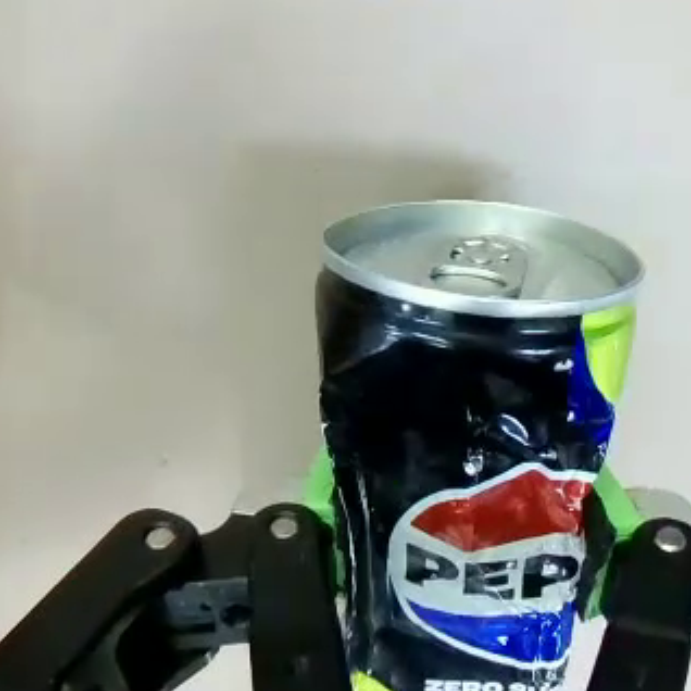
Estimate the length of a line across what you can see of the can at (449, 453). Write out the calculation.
Physical span: about 4.4 cm
Endpoints: (329, 453), (605, 453)
Span in the image = 605 - 329 = 276 px
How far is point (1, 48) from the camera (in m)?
0.135
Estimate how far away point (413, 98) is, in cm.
15.4
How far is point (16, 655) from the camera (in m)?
0.079
